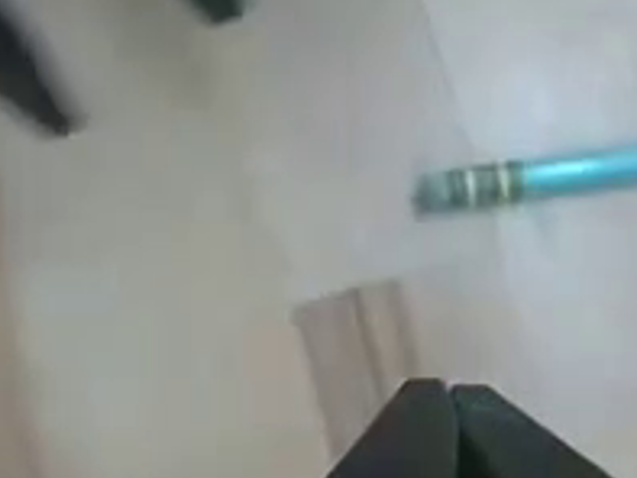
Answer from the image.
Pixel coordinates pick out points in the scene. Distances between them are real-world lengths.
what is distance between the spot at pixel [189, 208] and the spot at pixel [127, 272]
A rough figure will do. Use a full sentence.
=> The spot at pixel [127, 272] lies at a distance from the spot at pixel [189, 208] of about 2 cm.
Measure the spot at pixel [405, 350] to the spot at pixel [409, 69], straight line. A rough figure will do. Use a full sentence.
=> The actual distance between the spot at pixel [405, 350] and the spot at pixel [409, 69] is close to 6 cm.
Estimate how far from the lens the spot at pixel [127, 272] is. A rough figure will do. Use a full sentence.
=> The distance from the camera to the spot at pixel [127, 272] is 21 cm.
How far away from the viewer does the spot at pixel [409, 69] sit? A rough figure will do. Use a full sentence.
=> Along the camera's viewing axis, the spot at pixel [409, 69] is 22 cm out.
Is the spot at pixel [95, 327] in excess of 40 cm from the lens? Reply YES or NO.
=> NO
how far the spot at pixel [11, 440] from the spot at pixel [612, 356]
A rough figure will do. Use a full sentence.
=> In the real scene, the spot at pixel [11, 440] and the spot at pixel [612, 356] are separated by 12 cm, point to point.
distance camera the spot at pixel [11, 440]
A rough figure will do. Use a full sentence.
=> The spot at pixel [11, 440] appears at a camera distance of 20 cm.
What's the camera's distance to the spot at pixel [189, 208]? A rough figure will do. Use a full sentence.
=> Measured from the camera, the spot at pixel [189, 208] is 21 cm away.
